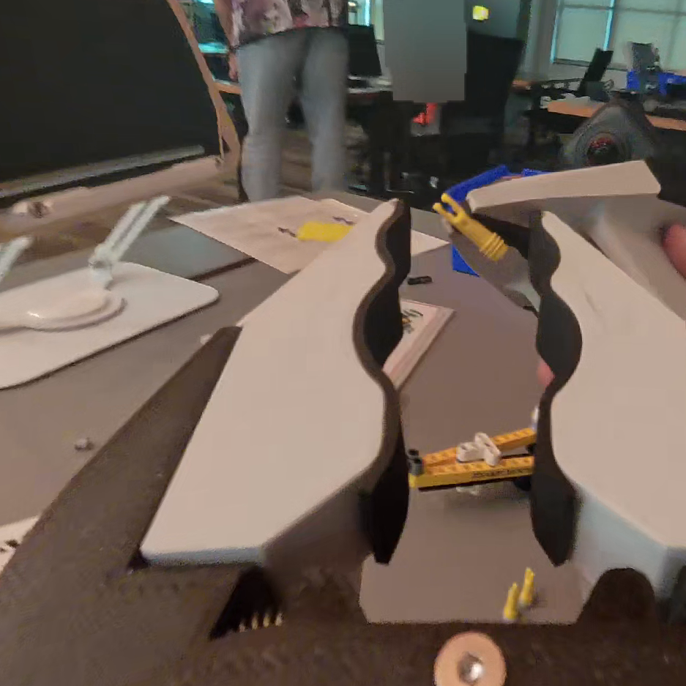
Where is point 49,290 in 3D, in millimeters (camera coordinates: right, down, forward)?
(-274, -62, 666)

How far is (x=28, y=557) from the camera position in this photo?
7.6cm

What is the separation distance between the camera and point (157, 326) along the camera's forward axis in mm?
609

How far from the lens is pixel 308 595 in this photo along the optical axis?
0.064 meters

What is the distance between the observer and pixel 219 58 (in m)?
4.000

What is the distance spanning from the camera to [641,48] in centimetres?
194.0

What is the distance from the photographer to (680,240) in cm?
15.8

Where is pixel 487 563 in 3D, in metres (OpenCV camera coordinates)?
(0.086, 0.121, 0.341)

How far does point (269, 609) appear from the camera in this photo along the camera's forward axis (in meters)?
0.071

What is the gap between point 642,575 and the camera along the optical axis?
6.0cm

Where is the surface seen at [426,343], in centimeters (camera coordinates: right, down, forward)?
(8.5, -0.4, 56.0)

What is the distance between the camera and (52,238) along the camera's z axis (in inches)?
113.89

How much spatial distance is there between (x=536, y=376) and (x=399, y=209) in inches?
16.49
